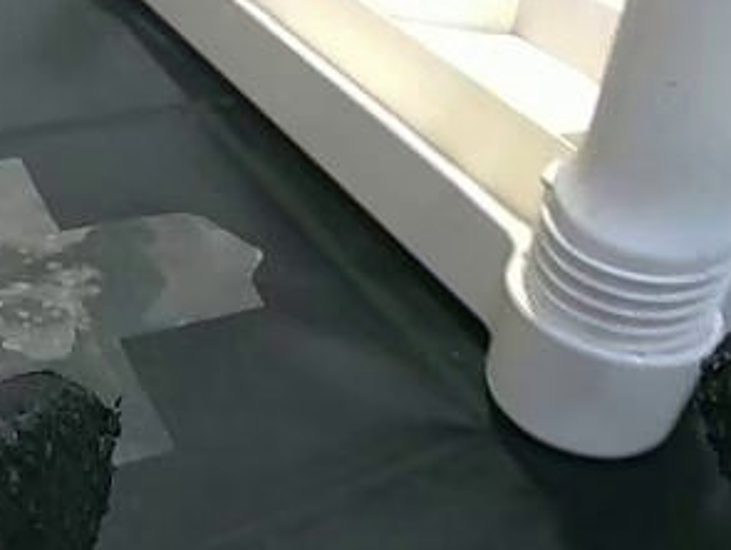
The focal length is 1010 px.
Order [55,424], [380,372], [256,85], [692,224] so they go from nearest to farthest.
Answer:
1. [55,424]
2. [692,224]
3. [380,372]
4. [256,85]

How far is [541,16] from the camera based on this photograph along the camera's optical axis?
491 mm

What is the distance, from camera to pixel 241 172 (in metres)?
0.366

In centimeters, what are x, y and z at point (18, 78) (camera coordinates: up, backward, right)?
(7.8, -40.0, -13.7)

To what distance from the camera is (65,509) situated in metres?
0.089

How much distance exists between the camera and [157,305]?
29.8 cm

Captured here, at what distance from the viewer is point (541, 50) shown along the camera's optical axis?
0.492 meters

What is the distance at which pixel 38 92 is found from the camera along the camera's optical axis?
1.283ft

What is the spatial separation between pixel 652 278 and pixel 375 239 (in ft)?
0.425

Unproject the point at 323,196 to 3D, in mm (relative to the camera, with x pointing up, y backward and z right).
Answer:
(28, -360, -15)

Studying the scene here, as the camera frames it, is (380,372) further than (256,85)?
No

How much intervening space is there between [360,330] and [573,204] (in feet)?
0.292

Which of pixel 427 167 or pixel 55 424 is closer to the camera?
pixel 55 424

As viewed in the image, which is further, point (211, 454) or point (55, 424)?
point (211, 454)

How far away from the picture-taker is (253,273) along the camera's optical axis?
319 millimetres

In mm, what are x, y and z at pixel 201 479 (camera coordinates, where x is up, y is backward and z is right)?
(-50, -244, -40)

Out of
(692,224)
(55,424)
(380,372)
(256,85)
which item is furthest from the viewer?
(256,85)

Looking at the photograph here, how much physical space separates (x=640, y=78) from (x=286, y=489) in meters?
0.125

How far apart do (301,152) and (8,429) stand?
1.010ft

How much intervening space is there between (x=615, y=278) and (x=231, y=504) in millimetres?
104

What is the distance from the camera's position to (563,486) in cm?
25.6

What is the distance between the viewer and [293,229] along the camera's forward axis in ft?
1.122

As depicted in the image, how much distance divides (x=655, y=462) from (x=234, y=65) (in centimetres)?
23.2
